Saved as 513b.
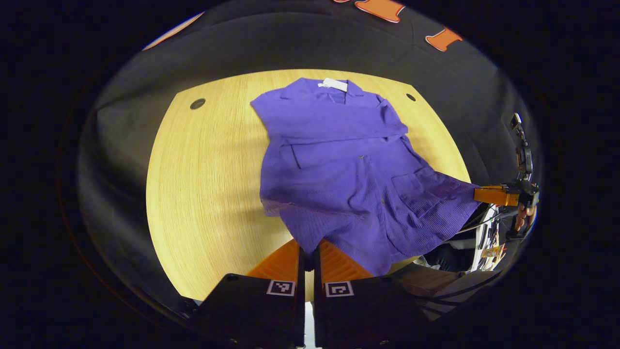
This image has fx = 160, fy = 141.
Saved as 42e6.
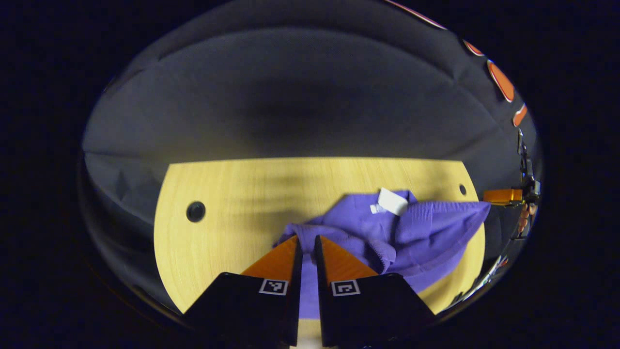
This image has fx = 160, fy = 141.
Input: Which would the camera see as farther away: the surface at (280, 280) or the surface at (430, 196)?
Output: the surface at (430, 196)
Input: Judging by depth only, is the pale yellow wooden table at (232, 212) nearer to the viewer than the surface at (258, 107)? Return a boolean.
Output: false
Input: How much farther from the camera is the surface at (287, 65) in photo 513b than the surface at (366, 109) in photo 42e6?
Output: 22.8 cm
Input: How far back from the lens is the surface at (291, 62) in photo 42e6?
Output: approximately 12.7 cm
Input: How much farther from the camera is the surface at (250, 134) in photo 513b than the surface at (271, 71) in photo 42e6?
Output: 20.9 cm
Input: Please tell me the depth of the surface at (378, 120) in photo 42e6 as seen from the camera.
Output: approximately 24.5 cm
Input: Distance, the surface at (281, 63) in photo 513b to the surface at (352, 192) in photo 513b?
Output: approximately 57.0 cm
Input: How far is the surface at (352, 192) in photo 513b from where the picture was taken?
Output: approximately 31.3 cm
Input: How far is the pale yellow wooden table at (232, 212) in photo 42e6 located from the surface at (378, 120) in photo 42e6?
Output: approximately 36.0 cm
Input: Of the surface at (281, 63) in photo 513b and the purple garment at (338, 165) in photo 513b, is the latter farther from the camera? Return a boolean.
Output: false
